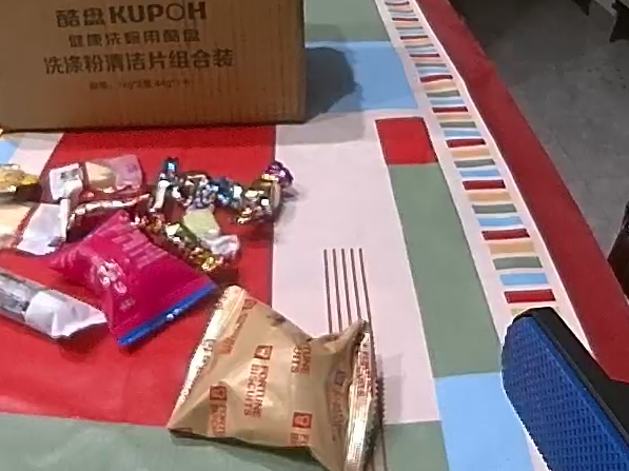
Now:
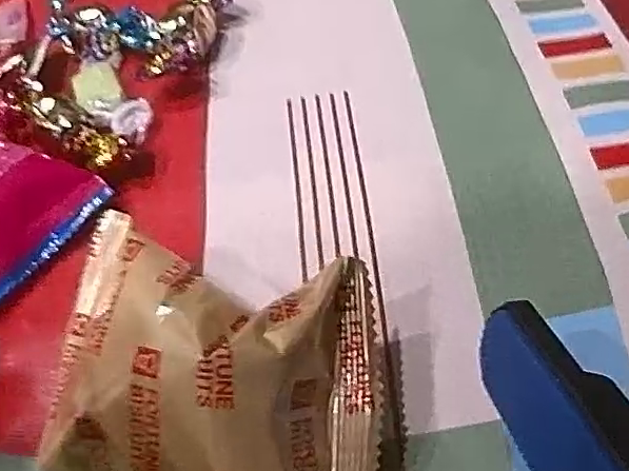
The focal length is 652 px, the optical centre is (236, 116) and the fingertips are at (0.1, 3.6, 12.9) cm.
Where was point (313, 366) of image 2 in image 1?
[345, 366]
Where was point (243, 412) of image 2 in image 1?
[313, 378]
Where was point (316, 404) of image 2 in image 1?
[345, 386]
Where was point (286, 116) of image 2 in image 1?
[322, 258]
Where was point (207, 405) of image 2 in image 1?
[296, 371]
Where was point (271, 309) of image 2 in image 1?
[323, 337]
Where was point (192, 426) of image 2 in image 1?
[284, 384]
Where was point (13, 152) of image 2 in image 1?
[155, 251]
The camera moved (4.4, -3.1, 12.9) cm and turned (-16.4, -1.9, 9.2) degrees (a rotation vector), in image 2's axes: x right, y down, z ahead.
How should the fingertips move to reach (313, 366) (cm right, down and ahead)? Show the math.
In image 1: (345, 366)
Lens distortion: noticeable, but triangulation still works here
Without the rotation = (345, 366) rotated by (16.4, 1.9, -9.2) degrees = (382, 149)
Shift in y = 149 - 366 = -217 px
Pixels from centre = 149 - 116 = 33 px
Depth = (focal length * move down - pixels from centre * move ahead) / shift = (652 * (-3.1) - 33 * 12.9) / (-217) = (-2021.2 - 425.7) / (-217) = -2446.9 / (-217) = 11.3 cm
Right of the camera ≈ 1.4 cm
Down from the camera ≈ 4.6 cm
Offset = (right, down, depth) - fingertips = (1.4, 4.6, 11.3) - (0.1, 3.6, 12.9) = (1.3, 1.0, -1.6) cm
Between the fingers? yes
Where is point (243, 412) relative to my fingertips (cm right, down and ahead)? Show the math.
In image 1: (313, 378)
Lens distortion: noticeable, but triangulation still works here
Without the rotation = (313, 378) rotated by (16.4, 1.9, -9.2) degrees = (353, 164)
Shift in y = 164 - 412 = -248 px
Pixels from centre = 164 - 116 = 48 px
Depth = (focal length * move down - pixels from centre * move ahead) / shift = (652 * (-3.1) - 48 * 12.9) / (-248) = (-2021.2 - 619.2) / (-248) = -2640.4 / (-248) = 10.6 cm
Right of the camera ≈ 0.1 cm
Down from the camera ≈ 5.2 cm
Offset = (right, down, depth) - fingertips = (0.1, 5.2, 10.6) - (0.1, 3.6, 12.9) = (0.0, 1.6, -2.3) cm
Between the fingers? maybe
